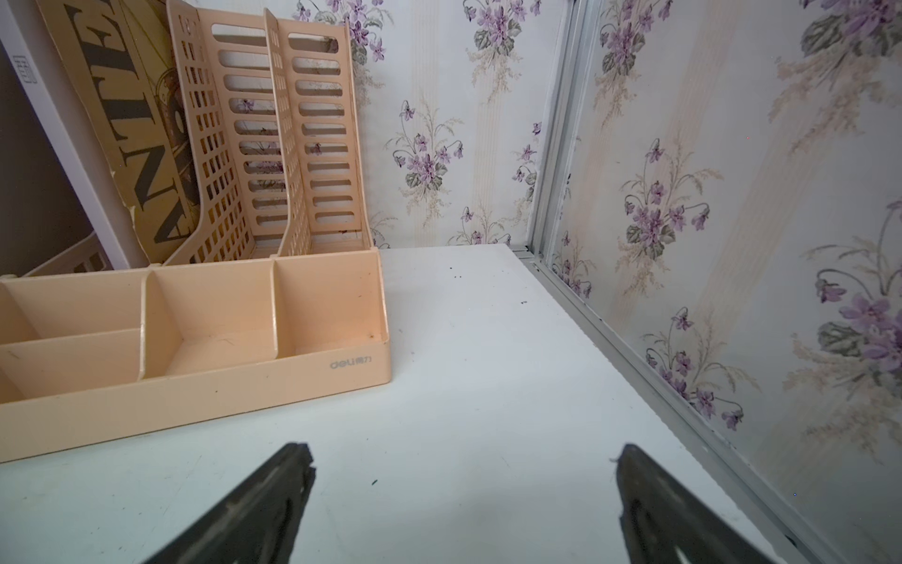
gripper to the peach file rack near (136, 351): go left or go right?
Left.
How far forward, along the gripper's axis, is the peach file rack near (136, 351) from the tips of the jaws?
11.6 centimeters.
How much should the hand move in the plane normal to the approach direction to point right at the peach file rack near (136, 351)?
Left by 22.8 centimeters, then down by 5.5 centimeters.
